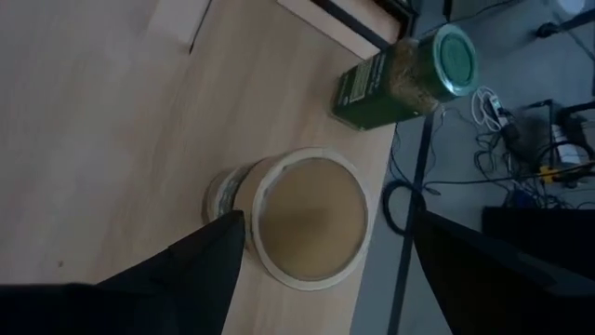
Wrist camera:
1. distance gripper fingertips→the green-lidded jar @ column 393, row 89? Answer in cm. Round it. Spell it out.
twelve centimetres
